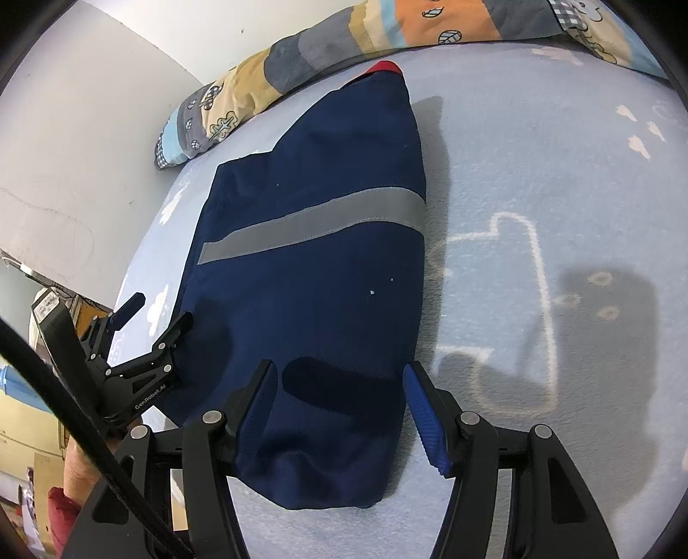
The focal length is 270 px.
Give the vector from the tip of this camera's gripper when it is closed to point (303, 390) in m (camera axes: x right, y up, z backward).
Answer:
(-0.020, -0.014, -0.006)

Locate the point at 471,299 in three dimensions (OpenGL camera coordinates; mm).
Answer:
(78, -2, -142)

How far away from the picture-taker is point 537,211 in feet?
0.44

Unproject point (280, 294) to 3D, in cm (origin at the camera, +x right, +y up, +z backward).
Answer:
(-3.7, 0.1, -16.5)

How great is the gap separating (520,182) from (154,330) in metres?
0.53

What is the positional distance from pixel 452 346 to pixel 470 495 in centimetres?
10.3

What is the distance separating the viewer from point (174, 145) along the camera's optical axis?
2.089 ft

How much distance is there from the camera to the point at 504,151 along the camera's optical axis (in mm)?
161

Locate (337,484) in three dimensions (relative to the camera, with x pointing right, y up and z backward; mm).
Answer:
(-1, -101, -116)

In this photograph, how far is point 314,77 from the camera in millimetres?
425

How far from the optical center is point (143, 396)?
151 mm

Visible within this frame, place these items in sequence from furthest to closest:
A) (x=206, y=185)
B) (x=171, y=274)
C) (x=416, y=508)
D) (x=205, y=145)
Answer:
(x=205, y=145) → (x=206, y=185) → (x=171, y=274) → (x=416, y=508)

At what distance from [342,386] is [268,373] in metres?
0.04

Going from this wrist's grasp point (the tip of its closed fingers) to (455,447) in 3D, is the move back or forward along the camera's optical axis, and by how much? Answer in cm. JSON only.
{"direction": "back", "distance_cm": 6.6}

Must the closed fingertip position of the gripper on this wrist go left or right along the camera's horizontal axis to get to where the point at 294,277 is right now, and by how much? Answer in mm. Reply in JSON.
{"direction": "left", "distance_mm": 29}

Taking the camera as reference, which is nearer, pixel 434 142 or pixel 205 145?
pixel 434 142

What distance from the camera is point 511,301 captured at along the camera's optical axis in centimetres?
12.8

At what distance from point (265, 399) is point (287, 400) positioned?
4.5cm

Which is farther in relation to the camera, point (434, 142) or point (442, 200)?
point (434, 142)

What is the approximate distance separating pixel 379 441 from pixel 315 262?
10.8 centimetres

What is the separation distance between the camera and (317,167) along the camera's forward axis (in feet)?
0.62

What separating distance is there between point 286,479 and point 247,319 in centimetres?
10.9

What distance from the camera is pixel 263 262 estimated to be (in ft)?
0.61

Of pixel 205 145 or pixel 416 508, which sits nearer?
pixel 416 508

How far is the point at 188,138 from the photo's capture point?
0.61m

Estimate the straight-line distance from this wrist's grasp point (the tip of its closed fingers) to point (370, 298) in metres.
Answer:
0.04

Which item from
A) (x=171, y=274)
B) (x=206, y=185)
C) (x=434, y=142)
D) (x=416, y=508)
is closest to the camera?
(x=416, y=508)
